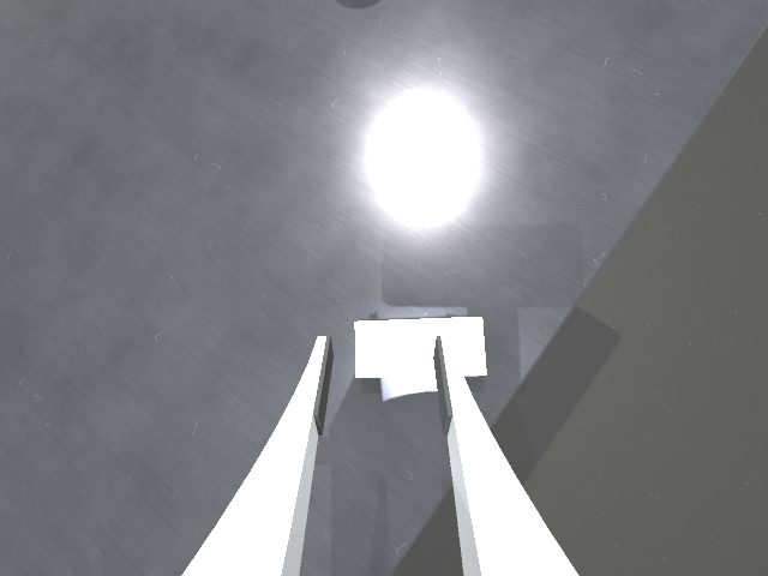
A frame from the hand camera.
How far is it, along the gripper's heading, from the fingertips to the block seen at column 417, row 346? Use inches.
2.8 in.
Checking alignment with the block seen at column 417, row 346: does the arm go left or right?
Right.
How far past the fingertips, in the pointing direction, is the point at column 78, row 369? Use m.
0.092 m.
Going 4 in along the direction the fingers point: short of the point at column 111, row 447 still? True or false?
False.
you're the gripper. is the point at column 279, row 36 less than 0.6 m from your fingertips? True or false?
True.
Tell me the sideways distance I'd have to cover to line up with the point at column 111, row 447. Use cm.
Left by 20.7 cm.
